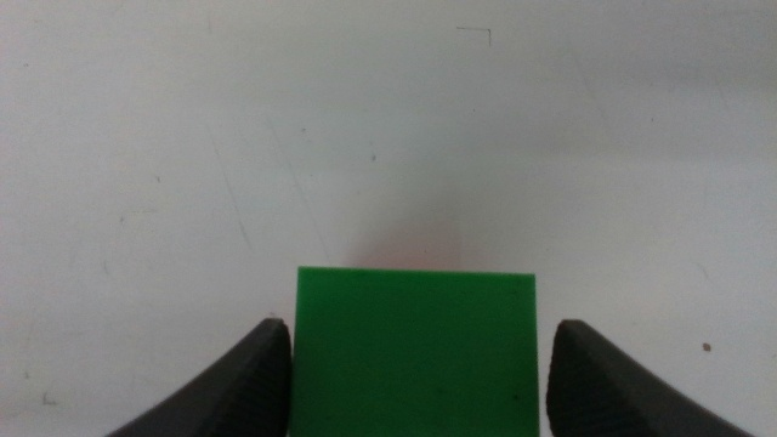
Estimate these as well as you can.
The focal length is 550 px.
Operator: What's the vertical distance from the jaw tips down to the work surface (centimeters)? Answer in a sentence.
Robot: I'd estimate 9 centimeters.
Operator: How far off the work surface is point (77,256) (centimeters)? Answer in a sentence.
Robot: It's 0 centimeters up.
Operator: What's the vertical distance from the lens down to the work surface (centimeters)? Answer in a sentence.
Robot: The camera is at 21 centimeters.
